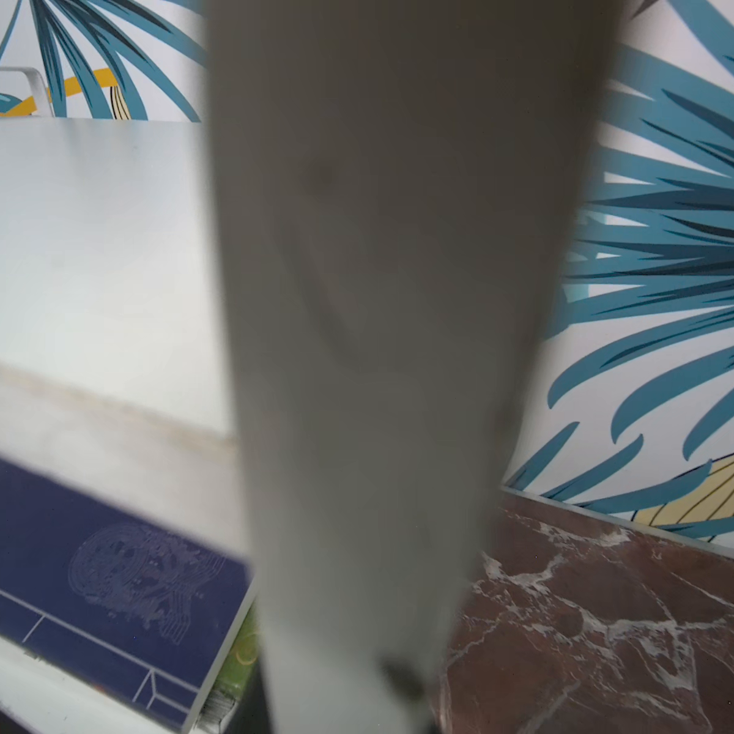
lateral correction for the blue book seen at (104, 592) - left
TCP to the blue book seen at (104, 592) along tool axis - 1.8 in
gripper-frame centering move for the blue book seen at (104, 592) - left by 3.6 in / down by 2.5 in
